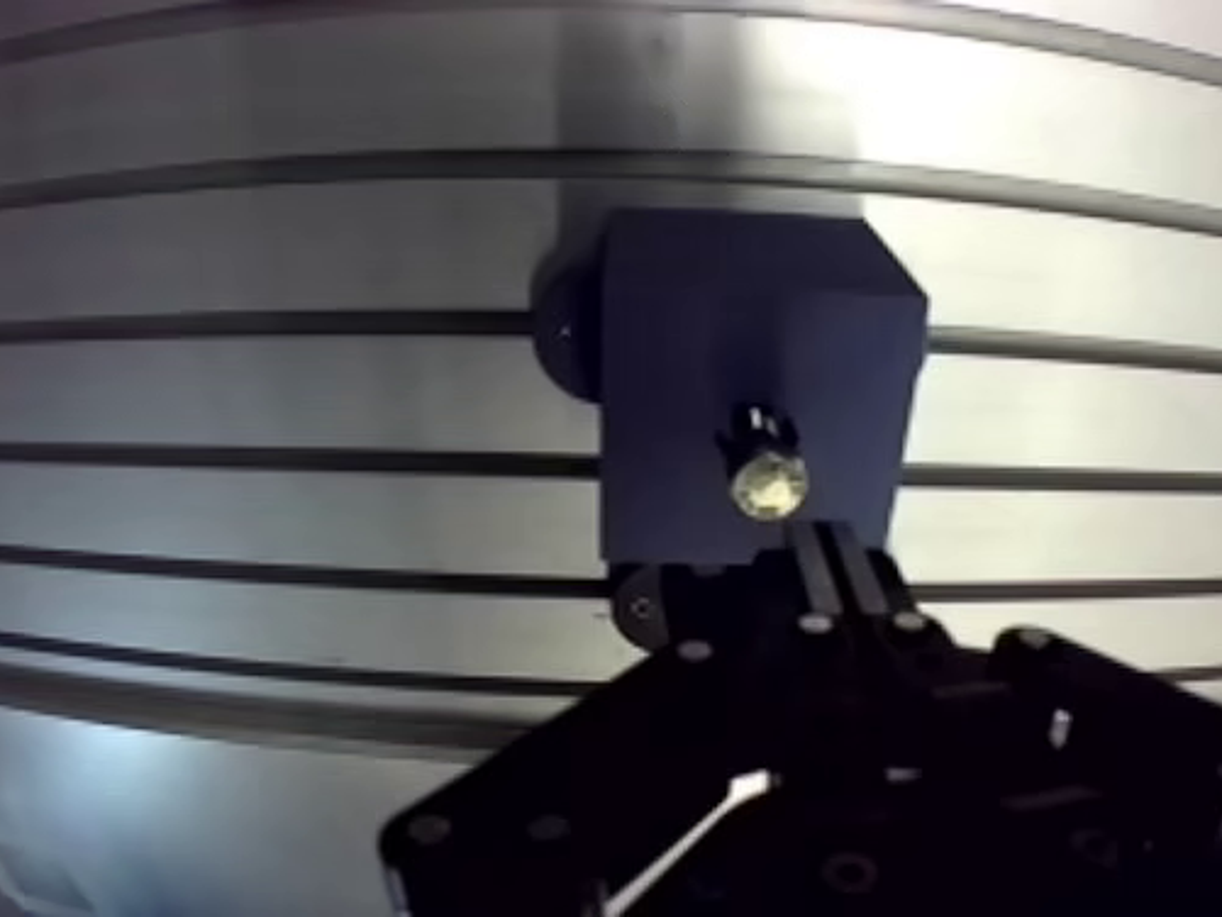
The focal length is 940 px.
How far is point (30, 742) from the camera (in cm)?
36.7
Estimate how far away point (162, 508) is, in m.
0.31
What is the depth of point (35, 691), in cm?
35.8
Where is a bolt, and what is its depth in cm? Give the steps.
Position in the image: (764, 469)
Edges: (727, 471), (801, 455)
Size in pixels = √((801 - 727)² + (471 - 455)²) = 76 px
Actual size ≈ 1.6 cm
Depth = focal length · actual size / size in pixels = 940 · 1.6 / 76 = 19.8 cm
